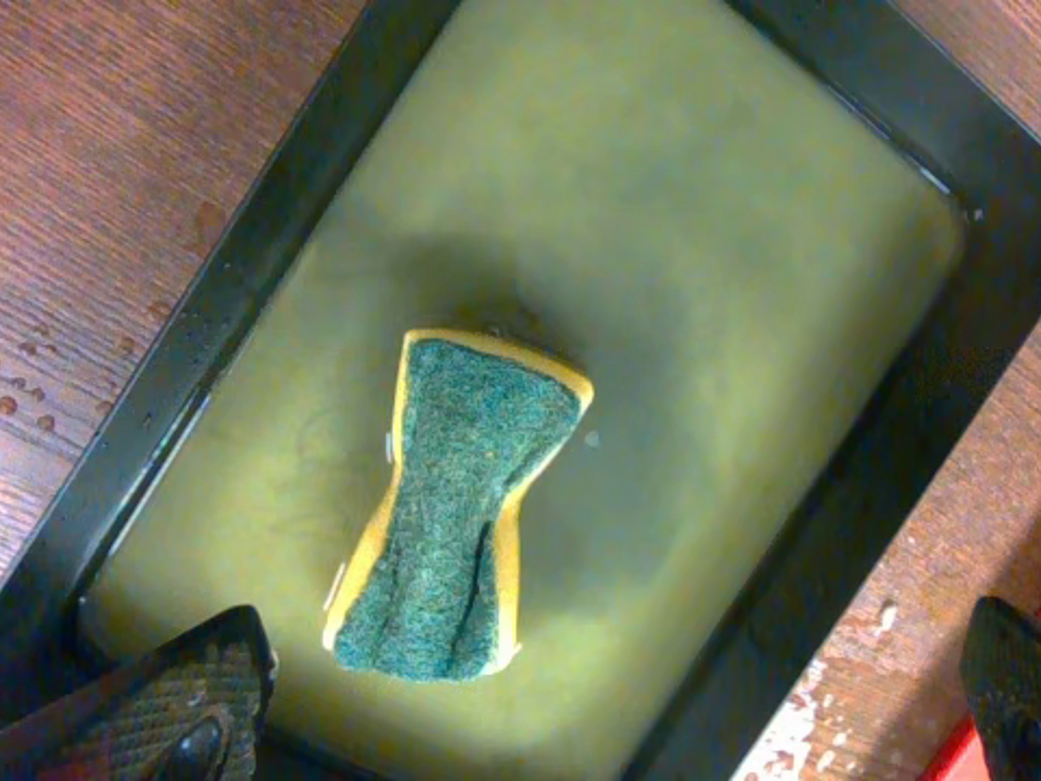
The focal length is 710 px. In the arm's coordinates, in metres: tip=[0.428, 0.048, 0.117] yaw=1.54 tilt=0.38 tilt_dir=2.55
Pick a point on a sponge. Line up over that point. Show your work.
Sponge: at (493, 402)
Where the gripper would land: (543, 468)
Offset right in the image: about -0.014 m
Offset up in the image: about 0.019 m
Image right, in the arm's axes = (cos(yaw), sin(yaw)) = (cos(1.54), sin(1.54)) = (0.031, 1.000)
Image up, in the arm's axes = (-sin(yaw), cos(yaw)) = (-1.000, 0.031)
Move = offset right * image right + offset up * image up = -0.014 * (0.031, 1.000) + 0.019 * (-1.000, 0.031) = (-0.019, -0.013) m
New position = tip + move = (0.428, 0.048) + (-0.019, -0.013) = (0.409, 0.035) m
Distance to move = sqrt((-0.019)^2 + (-0.013)^2) = 0.023 m
Lined up before the move (within 0.02 m)? 0.023 >= 0.02, so no
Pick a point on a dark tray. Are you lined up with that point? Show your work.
Dark tray: at (853, 42)
Where the gripper would land: (543, 468)
Offset right in the image: about 0.089 m
Offset up in the image: about 0.119 m
Image right, in the arm's axes = (cos(yaw), sin(yaw)) = (cos(1.54), sin(1.54)) = (0.031, 1.000)
Image up, in the arm's axes = (-sin(yaw), cos(yaw)) = (-1.000, 0.031)
Move = offset right * image right + offset up * image up = 0.089 * (0.031, 1.000) + 0.119 * (-1.000, 0.031) = (-0.116, 0.093) m
New position = tip + move = (0.428, 0.048) + (-0.116, 0.093) = (0.312, 0.141) m
Distance to move = sqrt((-0.116)^2 + 0.093^2) = 0.149 m
Lined up (within 0.02 m)? 0.149 >= 0.02, so no
